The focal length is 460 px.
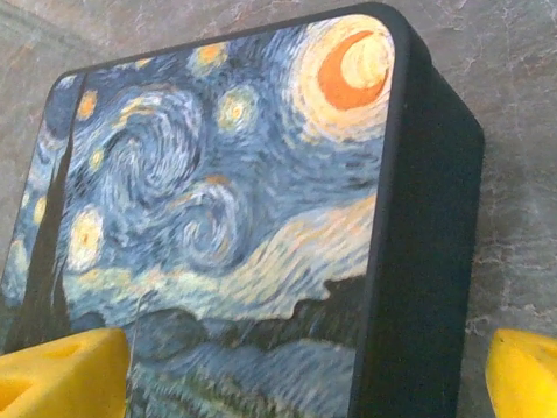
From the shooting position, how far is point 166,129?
0.15 metres

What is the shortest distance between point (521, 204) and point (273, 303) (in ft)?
0.30

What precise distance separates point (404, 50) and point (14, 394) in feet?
0.32

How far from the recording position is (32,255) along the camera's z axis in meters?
0.19

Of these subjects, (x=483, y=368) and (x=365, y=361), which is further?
(x=483, y=368)

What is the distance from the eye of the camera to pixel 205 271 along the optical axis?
12.5cm

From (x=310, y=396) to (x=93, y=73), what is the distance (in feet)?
0.49

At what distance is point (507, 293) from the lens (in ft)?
0.47

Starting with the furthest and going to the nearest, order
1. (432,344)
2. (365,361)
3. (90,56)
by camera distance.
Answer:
(90,56) → (432,344) → (365,361)

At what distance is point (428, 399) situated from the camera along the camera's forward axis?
123mm

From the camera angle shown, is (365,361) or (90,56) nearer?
(365,361)

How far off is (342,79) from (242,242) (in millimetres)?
48

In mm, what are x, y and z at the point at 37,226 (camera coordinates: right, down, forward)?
(-96, 7, 189)

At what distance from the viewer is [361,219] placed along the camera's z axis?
9.9 cm

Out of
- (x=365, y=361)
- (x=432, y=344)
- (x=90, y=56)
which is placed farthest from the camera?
(x=90, y=56)

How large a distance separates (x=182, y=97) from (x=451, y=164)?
8.5cm

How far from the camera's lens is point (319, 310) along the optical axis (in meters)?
0.10

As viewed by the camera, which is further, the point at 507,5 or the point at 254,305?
the point at 507,5

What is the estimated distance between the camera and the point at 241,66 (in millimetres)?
130

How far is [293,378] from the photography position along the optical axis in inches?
4.01

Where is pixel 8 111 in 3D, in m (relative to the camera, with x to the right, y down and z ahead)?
(-0.256, -0.094, 0.442)

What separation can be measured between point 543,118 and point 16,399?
6.24 inches

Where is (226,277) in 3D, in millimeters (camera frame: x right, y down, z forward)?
(-13, 18, 120)
